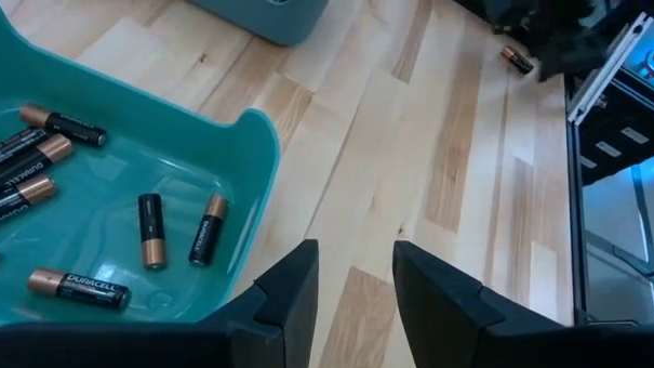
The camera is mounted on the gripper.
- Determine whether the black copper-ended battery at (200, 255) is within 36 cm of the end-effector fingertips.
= Yep
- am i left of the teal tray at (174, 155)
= Nope
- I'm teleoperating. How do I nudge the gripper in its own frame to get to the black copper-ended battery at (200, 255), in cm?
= 9.1 left, 5.7 down, 10.4 forward
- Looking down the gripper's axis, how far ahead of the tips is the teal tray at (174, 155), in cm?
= 15.4
